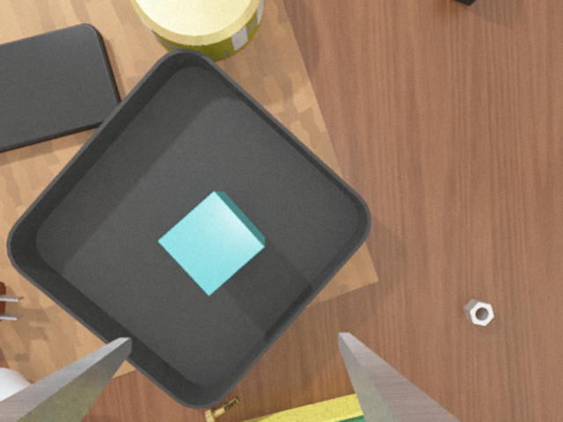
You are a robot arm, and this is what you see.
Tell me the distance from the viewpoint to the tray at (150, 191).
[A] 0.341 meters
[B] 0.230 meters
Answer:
[B]
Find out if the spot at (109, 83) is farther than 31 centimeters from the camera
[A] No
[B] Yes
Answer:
[A]
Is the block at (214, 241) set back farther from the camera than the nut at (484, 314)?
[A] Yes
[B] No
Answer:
[B]
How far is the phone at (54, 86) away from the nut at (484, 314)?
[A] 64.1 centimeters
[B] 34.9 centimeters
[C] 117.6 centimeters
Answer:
[B]
